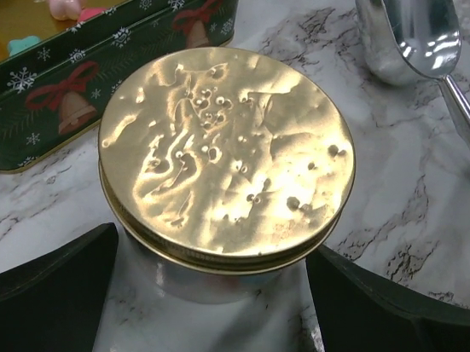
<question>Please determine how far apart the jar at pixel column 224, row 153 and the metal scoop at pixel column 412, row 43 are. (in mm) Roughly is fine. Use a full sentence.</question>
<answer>As the crow flies, the jar at pixel column 224, row 153 to the metal scoop at pixel column 412, row 43 is 162 mm.</answer>
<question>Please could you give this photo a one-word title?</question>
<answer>Countertop</answer>
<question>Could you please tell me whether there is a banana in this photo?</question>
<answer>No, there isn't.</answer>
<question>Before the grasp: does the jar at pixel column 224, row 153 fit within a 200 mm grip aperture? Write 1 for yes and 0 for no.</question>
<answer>1</answer>
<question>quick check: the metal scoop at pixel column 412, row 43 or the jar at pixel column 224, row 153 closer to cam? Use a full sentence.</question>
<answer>Of the metal scoop at pixel column 412, row 43 and the jar at pixel column 224, row 153, the one in front from the camera's view is the jar.</answer>
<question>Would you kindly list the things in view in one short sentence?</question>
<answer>A jar with a dented gold lid, a metal scoop, a green festive tin holding small colourful items, and dark gripper fingers are on or above a marbled surface.</answer>
